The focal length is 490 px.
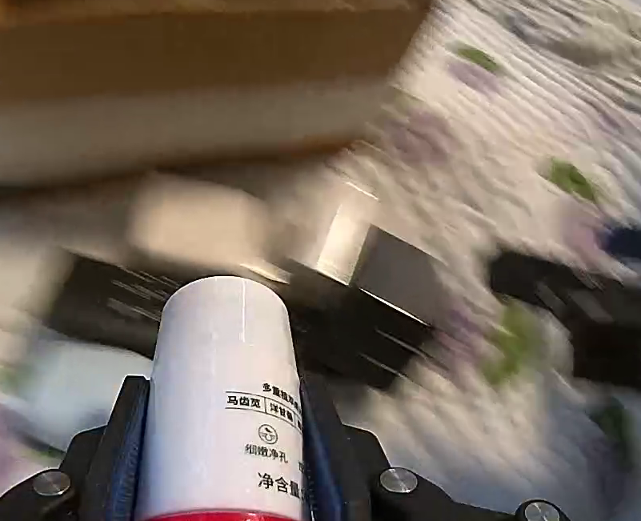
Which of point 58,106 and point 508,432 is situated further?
point 508,432

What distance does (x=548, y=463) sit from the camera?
0.647ft

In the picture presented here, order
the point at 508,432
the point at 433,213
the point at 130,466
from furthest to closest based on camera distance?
the point at 433,213 > the point at 508,432 > the point at 130,466

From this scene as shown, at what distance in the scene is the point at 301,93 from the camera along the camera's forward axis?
209 millimetres

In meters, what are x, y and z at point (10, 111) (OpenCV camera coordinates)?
(-0.113, -0.057, 0.151)

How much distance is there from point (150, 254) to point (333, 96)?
0.110 m

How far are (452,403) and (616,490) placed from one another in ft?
0.345

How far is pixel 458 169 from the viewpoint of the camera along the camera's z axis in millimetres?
273

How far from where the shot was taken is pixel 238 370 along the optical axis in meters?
0.097

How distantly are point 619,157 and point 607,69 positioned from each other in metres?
0.158

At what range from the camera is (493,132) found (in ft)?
0.947

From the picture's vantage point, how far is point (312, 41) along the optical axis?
185 mm

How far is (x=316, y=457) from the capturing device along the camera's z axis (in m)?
0.090

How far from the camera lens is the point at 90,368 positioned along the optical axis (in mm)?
158

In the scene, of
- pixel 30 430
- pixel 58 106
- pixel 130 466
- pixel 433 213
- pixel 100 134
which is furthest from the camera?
pixel 433 213

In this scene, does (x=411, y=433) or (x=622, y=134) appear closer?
(x=411, y=433)

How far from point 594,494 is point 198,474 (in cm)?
20.7

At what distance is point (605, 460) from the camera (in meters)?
0.202

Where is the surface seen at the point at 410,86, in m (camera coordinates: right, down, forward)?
(0.063, -0.113, 0.306)

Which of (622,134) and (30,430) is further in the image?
(622,134)

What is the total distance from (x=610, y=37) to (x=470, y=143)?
0.261m

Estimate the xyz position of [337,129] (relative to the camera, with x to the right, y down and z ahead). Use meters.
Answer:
(0.010, -0.067, 0.246)
